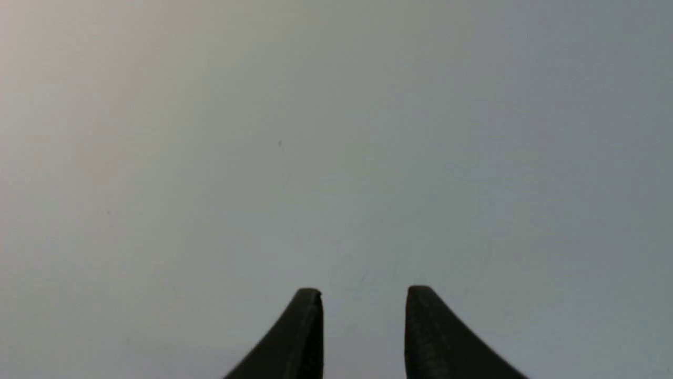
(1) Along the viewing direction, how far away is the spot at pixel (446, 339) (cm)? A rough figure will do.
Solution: The distance between the lens and the spot at pixel (446, 339) is 9 cm.
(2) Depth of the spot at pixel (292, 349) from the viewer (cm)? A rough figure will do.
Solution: From the viewpoint of this photo, the spot at pixel (292, 349) is 9 cm away.
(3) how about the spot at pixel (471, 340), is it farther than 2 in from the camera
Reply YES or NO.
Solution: YES
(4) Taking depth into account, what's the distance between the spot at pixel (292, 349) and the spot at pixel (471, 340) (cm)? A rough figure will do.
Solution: The real-world distance between the spot at pixel (292, 349) and the spot at pixel (471, 340) is approximately 3 cm.
